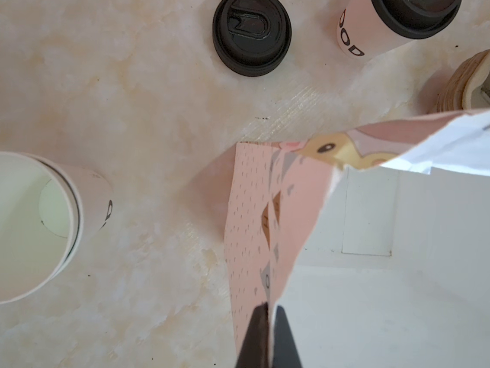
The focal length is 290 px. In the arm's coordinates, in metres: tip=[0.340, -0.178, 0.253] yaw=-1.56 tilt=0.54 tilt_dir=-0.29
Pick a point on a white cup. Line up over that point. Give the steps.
White cup: pixel (7, 210)
Spot straight below the gripper: (230, 211)
Error right in the image ≈ -0.185 m
Error up in the image ≈ 0.014 m
Image right, in the arm's axes = (cos(yaw), sin(yaw)) = (cos(-1.56), sin(-1.56)) = (0.011, -1.000)
Image up, in the arm's axes = (-sin(yaw), cos(yaw)) = (1.000, 0.011)
Move = error right × image right + error up × image up = -0.185 × (0.011, -1.000) + 0.014 × (1.000, 0.011) = (0.012, 0.185) m
New position = tip + move = (0.340, -0.178) + (0.012, 0.185) = (0.352, 0.007) m
Length of the move = √(0.012² + 0.185²) = 0.185 m
Lined up before the move (within 0.02 m)? 0.185 ≥ 0.02, so no
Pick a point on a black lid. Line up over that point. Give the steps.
Black lid: pixel (252, 24)
Spot straight below the gripper: (230, 211)
Error right in the image ≈ 0.021 m
Error up in the image ≈ 0.192 m
Image right, in the arm's axes = (cos(yaw), sin(yaw)) = (cos(-1.56), sin(-1.56)) = (0.011, -1.000)
Image up, in the arm's axes = (-sin(yaw), cos(yaw)) = (1.000, 0.011)
Move = error right × image right + error up × image up = 0.021 × (0.011, -1.000) + 0.192 × (1.000, 0.011) = (0.192, -0.019) m
New position = tip + move = (0.340, -0.178) + (0.192, -0.019) = (0.532, -0.197) m
Length of the move = √(0.192² + (-0.019)²) = 0.193 m
Lined up before the move (within 0.02 m)? 0.193 ≥ 0.02, so no
